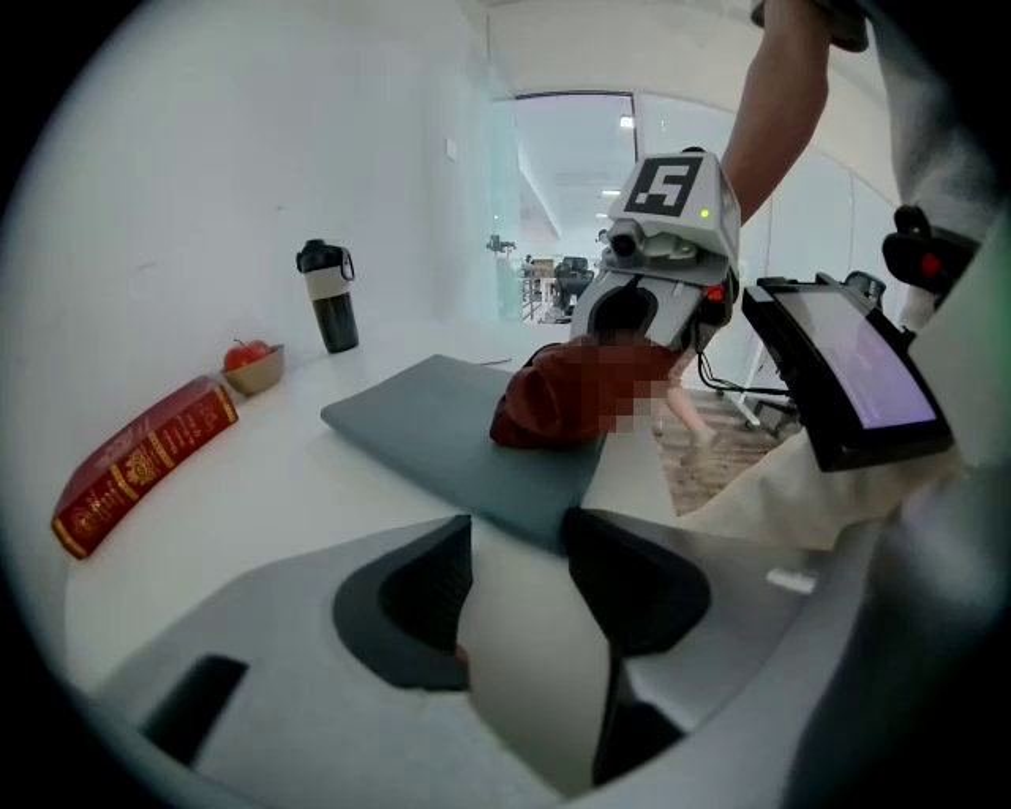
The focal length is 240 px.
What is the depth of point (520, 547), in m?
0.110
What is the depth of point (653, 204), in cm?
12.4
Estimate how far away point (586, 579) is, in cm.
9.5
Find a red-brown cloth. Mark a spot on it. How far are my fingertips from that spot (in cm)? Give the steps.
Where the fingertips would meet: at (524, 511), depth ~ 11.0 cm
Red-brown cloth: at (571, 394), depth ~ 12.5 cm
Forward = object depth - fingertip depth = 12.5 - 11.0 = 1.5 cm
Right of the fingertips ~ 2.6 cm
Down from the fingertips ~ -5.8 cm
Straight-line distance = sqrt(forward**2 + right**2 + down**2) = sqrt(1.5**2 + 2.6**2 + (-5.8)**2) = 6.5 cm
